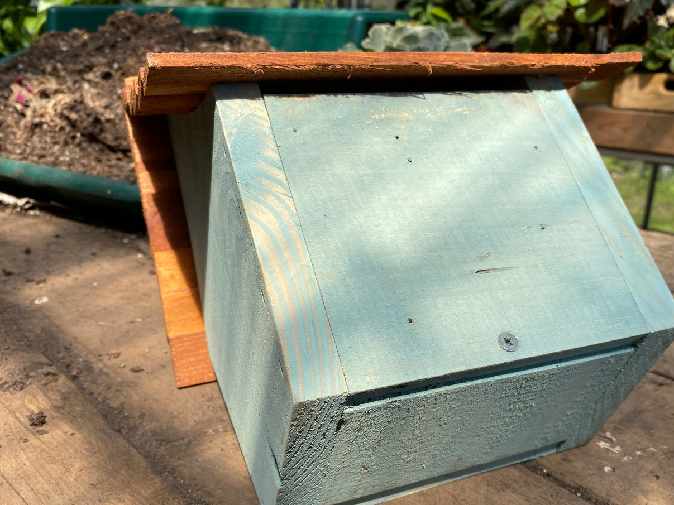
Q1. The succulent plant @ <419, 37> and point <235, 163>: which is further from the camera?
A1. The succulent plant @ <419, 37>.

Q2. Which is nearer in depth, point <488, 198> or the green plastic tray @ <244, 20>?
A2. Point <488, 198>.

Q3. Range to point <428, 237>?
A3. About 35.4 centimetres.

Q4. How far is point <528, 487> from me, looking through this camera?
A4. About 40.0 centimetres.

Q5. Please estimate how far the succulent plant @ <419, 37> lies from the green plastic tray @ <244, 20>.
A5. About 29.3 centimetres.

